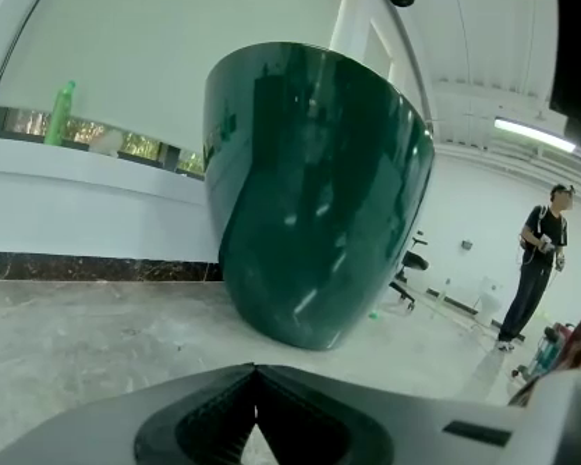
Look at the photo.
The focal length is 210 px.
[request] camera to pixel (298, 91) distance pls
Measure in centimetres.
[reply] 32.9 cm or so.
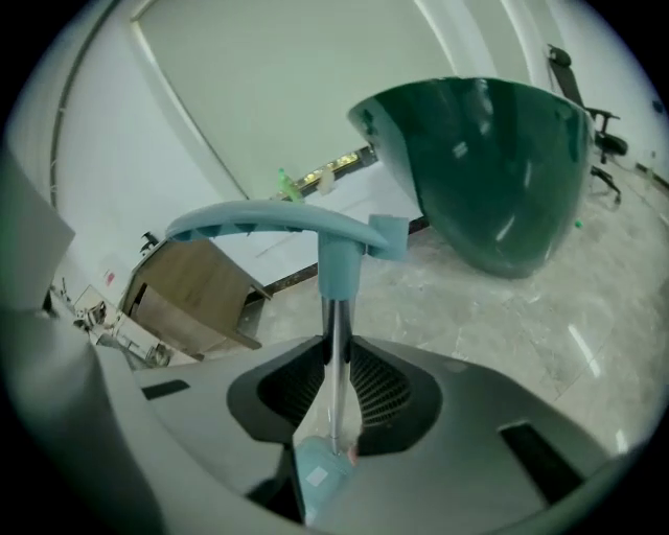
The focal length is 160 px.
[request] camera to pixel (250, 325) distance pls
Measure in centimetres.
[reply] 103.9 cm or so.
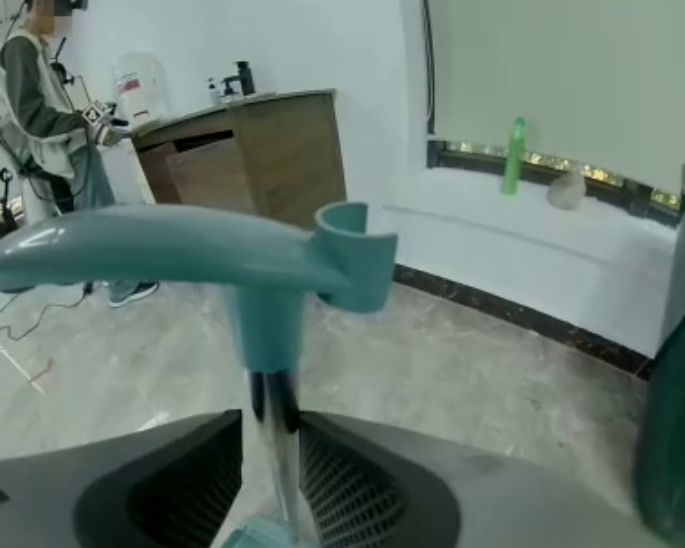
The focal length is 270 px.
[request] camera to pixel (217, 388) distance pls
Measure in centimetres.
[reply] 78.1 cm or so.
